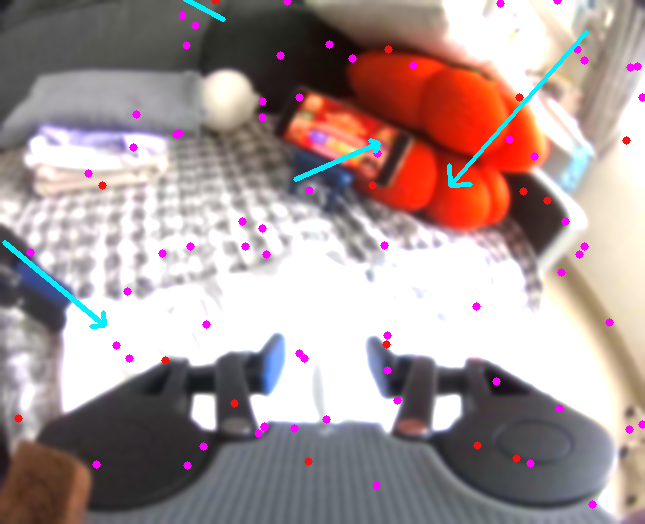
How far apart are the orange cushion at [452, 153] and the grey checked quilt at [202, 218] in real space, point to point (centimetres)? Roughly 35.5 cm
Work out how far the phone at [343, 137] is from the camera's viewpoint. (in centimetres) Roughly 33.2 cm
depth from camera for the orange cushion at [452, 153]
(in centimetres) Roughly 39.5 cm
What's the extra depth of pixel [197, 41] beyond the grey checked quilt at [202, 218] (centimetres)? Roughly 11.7 cm
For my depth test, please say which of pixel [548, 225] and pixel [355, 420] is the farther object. Pixel [548, 225]
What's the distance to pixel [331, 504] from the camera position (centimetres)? Roughly 3.6 cm
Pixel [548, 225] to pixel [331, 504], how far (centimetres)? Roughly 57.7 cm
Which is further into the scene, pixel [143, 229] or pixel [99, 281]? Pixel [143, 229]
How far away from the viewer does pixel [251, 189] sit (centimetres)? Roughly 35.7 cm
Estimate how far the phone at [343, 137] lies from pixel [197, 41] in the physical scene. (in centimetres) Roughly 40.5 cm
